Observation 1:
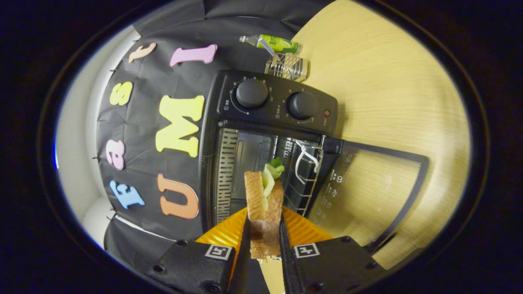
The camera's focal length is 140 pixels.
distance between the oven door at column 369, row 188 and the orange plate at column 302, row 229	99mm
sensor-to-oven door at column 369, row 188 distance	117mm
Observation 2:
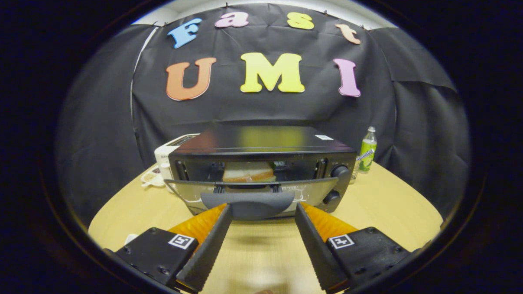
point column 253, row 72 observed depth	660mm
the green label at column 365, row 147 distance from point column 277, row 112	445mm
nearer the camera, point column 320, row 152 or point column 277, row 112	Point column 320, row 152
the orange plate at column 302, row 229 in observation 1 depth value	82mm
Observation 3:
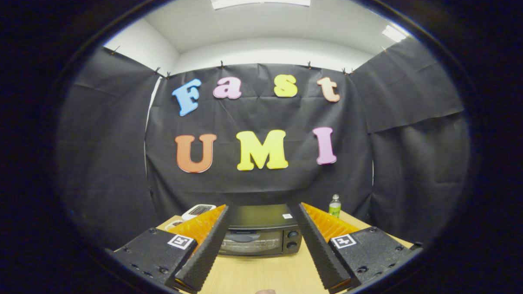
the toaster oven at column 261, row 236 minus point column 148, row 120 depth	-548mm
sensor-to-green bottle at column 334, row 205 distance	520mm
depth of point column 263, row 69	1094mm
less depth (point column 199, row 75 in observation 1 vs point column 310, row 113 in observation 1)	Point column 310, row 113 in observation 1
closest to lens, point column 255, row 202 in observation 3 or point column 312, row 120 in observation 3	Point column 255, row 202 in observation 3
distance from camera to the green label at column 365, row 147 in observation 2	390mm
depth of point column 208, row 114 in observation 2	672mm
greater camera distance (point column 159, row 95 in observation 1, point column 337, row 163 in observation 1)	Point column 159, row 95 in observation 1
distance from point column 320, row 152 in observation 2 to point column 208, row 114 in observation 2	632mm
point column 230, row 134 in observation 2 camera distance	295mm
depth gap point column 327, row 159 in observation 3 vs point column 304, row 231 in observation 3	799mm
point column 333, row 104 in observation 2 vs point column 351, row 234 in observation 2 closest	Point column 351, row 234 in observation 2
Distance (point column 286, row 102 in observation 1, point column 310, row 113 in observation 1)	24mm
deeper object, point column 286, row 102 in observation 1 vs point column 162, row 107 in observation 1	Point column 162, row 107 in observation 1
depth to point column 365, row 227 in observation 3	446mm
